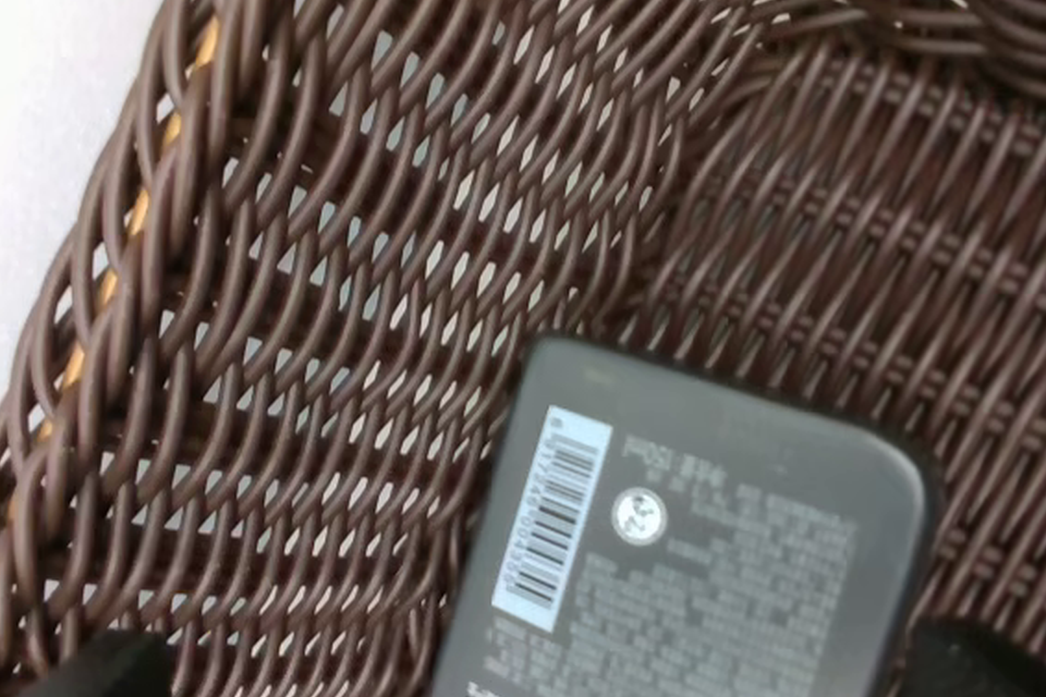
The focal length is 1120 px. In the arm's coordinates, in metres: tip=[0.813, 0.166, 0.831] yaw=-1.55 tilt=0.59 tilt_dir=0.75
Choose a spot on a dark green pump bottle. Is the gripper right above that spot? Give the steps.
Dark green pump bottle: pixel (695, 586)
Spot straight below the gripper: (648, 601)
Error right in the picture ≈ 0.007 m
Error up in the picture ≈ 0.003 m
Picture right, in the arm's axes = (cos(yaw), sin(yaw)) = (cos(-1.55), sin(-1.55)) = (0.021, -1.000)
Picture up, in the arm's axes = (-sin(yaw), cos(yaw)) = (1.000, 0.021)
Move = error right * picture right + error up * picture up = 0.007 * (0.021, -1.000) + 0.003 * (1.000, 0.021) = (0.003, -0.007) m
Target = tip + move = (0.813, 0.166) + (0.003, -0.007) = (0.816, 0.159) m
Length of the move = sqrt(0.003^2 + (-0.007)^2) = 0.008 m
Lined up (within 0.02 m)? 0.008 < 0.02, so yes
